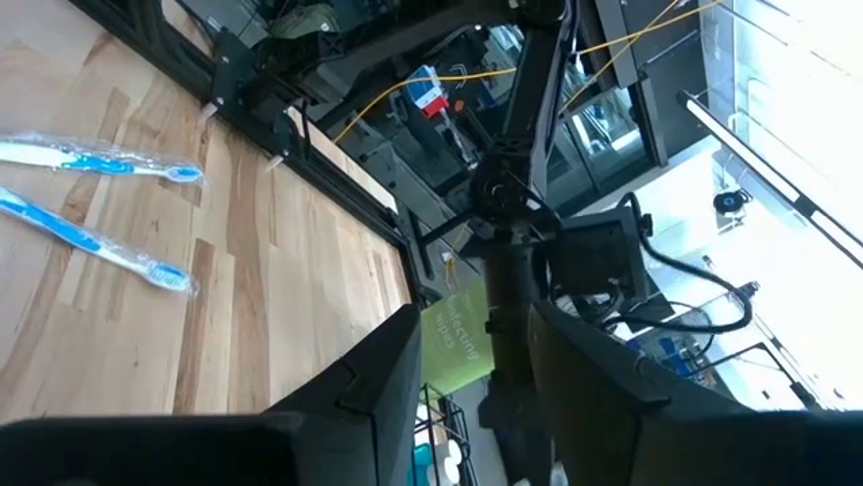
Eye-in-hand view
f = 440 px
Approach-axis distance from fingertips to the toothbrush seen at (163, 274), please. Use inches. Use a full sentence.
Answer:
Depth-wise, along the approach, the toothbrush seen at (163, 274) lies in front of the fingers by 8.5 inches.
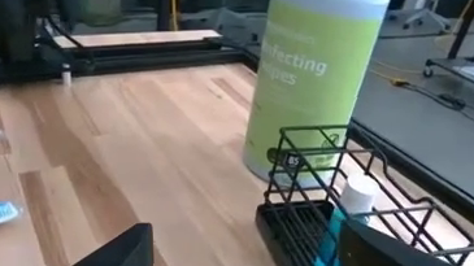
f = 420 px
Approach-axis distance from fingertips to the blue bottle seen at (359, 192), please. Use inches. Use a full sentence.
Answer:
Depth-wise, along the approach, the blue bottle seen at (359, 192) lies in front of the fingers by 6.5 inches.
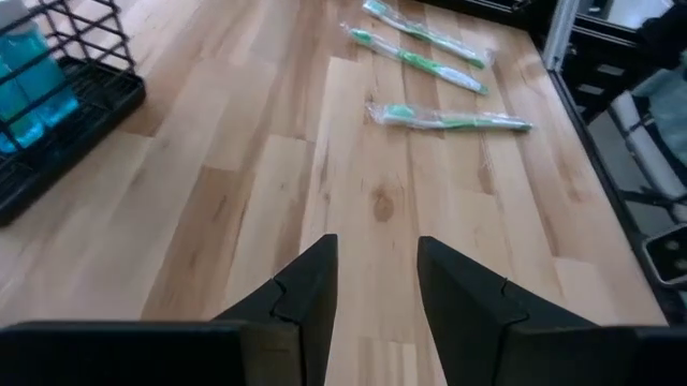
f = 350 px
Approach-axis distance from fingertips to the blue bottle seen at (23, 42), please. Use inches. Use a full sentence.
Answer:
Depth-wise, along the approach, the blue bottle seen at (23, 42) lies in front of the fingers by 5.0 inches.
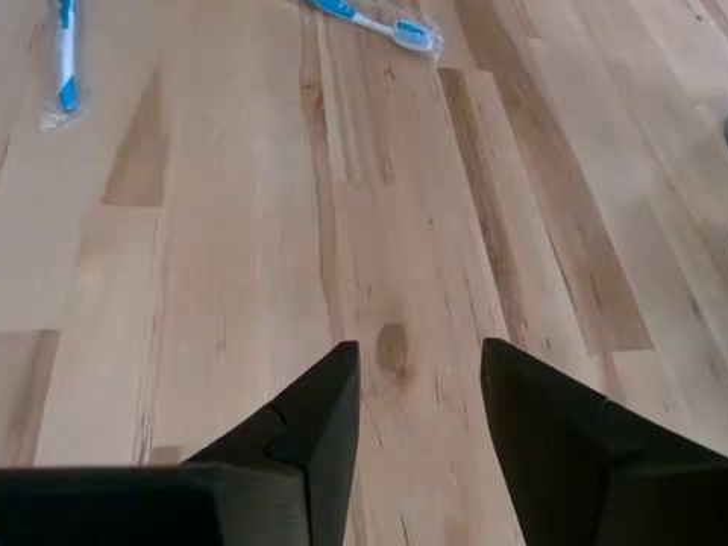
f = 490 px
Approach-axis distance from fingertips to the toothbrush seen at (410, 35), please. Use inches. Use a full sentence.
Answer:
Depth-wise, along the approach, the toothbrush seen at (410, 35) lies in front of the fingers by 12.7 inches.
